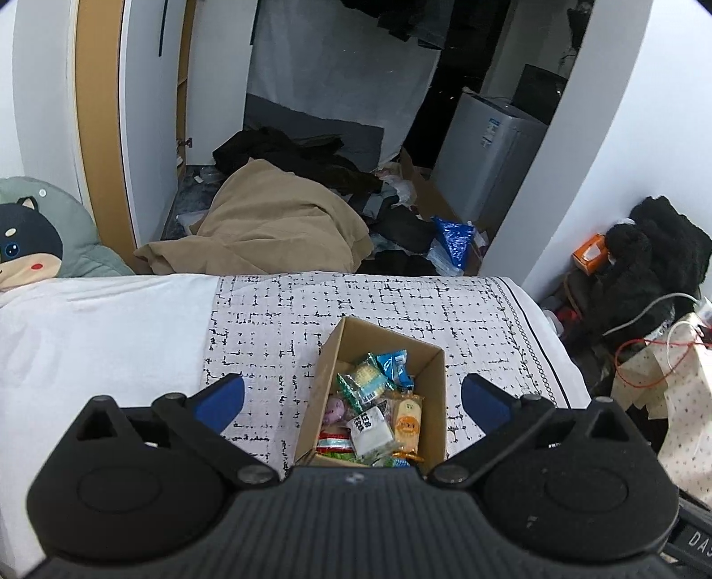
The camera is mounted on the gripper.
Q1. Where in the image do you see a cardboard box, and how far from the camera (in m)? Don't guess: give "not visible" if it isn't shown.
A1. 435,401, 0.406m

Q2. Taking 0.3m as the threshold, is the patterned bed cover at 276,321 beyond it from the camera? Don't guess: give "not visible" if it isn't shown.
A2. yes

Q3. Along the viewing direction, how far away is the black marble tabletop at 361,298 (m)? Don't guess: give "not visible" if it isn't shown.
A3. not visible

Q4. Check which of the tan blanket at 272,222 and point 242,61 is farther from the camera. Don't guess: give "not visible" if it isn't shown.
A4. point 242,61

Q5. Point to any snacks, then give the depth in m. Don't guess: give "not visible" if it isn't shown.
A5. 375,414, 0.386m

